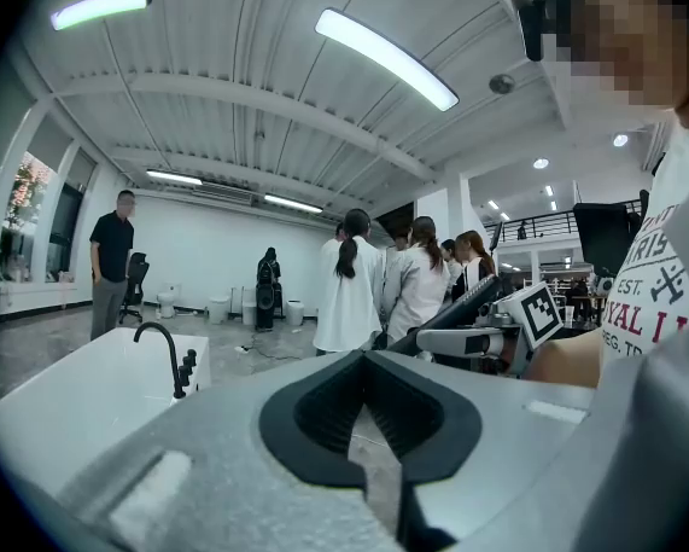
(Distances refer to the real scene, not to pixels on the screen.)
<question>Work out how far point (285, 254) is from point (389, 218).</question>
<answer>2.66 m.</answer>
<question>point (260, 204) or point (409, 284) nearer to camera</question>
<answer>Point (409, 284).</answer>
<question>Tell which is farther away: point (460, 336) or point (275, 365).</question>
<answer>Point (275, 365).</answer>
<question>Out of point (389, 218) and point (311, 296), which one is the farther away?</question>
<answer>Point (311, 296).</answer>
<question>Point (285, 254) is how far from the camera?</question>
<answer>4.44 m.</answer>
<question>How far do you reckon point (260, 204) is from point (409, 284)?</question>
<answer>4.40 m.</answer>
